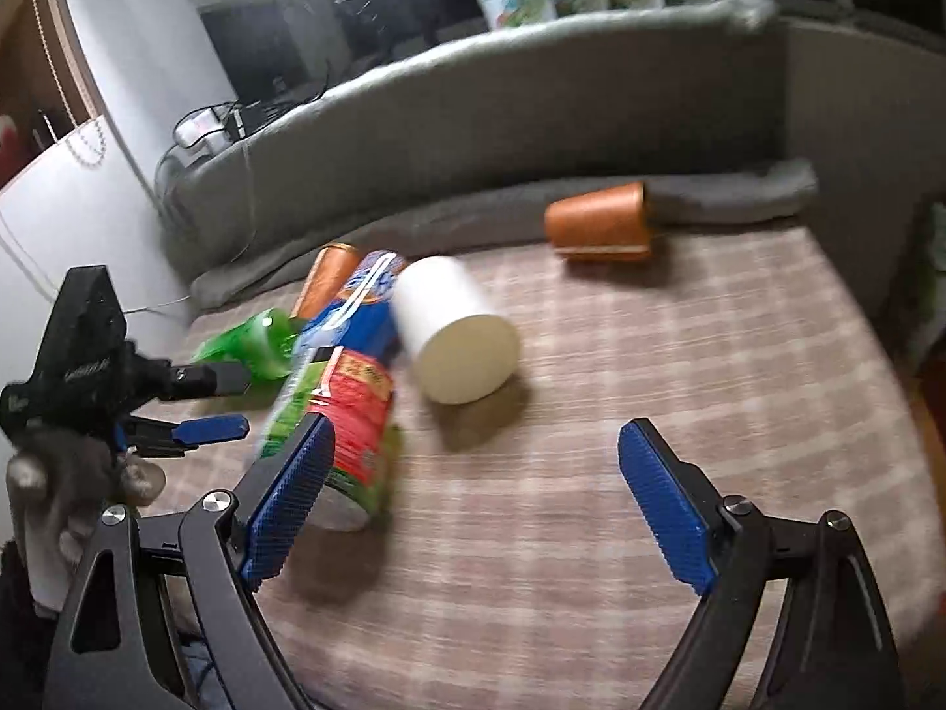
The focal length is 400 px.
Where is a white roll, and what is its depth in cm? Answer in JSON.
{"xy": [462, 348], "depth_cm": 24.5}
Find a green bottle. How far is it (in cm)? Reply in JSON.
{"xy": [263, 342], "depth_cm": 32.0}
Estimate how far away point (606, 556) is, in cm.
17.0
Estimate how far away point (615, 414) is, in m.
0.232
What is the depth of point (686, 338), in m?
0.253
